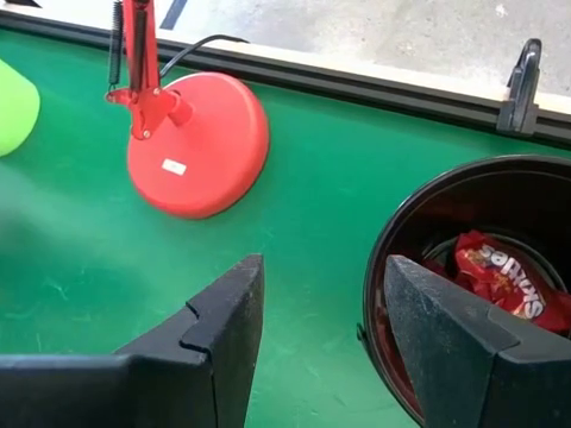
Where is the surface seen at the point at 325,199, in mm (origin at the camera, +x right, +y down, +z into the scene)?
(35, -13, 338)

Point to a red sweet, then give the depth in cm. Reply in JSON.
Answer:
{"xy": [504, 279], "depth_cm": 23.4}

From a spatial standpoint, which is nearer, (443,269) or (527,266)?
(527,266)

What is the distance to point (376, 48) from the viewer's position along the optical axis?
1284 millimetres

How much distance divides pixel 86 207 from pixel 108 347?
0.15 metres

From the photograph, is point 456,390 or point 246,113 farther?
point 246,113

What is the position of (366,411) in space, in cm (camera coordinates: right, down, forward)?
(6.1, 14.8, 28.6)

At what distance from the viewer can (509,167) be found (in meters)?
0.19

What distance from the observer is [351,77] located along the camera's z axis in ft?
1.14

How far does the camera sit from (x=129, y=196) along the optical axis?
41.3 centimetres

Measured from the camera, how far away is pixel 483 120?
11.65 inches

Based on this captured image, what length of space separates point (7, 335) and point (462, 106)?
504 millimetres

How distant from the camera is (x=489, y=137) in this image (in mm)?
303

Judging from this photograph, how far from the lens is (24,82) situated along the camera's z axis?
48.0 centimetres

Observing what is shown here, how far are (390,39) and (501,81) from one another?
38.2 centimetres

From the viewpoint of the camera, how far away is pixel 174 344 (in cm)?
6.2

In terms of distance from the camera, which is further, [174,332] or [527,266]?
[527,266]

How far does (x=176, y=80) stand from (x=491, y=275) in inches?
13.08
